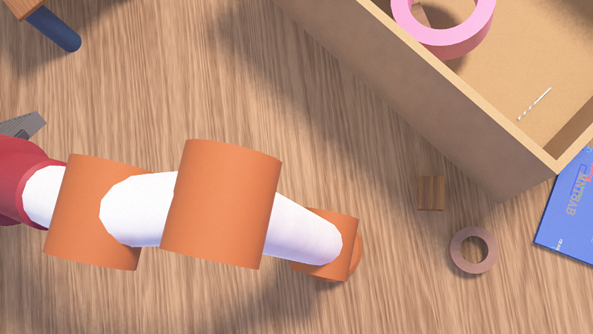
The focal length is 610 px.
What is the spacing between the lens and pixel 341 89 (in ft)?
2.525

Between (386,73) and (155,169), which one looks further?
(155,169)

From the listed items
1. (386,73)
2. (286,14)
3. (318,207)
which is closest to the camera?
(386,73)

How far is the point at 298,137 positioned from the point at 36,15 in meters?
0.343

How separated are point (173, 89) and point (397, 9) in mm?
308

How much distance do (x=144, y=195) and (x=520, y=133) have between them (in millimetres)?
329

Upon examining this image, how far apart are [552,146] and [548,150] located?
1.4cm

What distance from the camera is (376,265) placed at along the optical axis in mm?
727

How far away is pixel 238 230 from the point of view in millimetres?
328

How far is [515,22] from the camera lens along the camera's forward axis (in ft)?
2.489

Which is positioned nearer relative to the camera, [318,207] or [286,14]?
[318,207]

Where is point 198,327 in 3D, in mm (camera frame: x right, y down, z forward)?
(-120, 194, 736)

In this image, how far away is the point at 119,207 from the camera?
1.182 feet

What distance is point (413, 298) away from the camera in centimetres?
71.6

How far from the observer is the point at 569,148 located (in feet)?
1.681

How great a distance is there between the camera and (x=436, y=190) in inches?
28.17

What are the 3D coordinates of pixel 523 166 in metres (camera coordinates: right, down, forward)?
(0.209, 0.000, 0.557)

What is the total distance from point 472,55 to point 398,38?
0.247 metres

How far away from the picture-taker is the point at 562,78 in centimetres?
74.1

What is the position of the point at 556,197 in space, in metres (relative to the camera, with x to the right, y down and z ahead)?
(0.305, 0.035, 0.709)

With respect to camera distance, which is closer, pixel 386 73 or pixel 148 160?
pixel 386 73

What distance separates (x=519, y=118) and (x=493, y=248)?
16.3cm

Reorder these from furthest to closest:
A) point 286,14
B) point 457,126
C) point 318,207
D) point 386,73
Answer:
point 286,14 > point 318,207 > point 386,73 > point 457,126
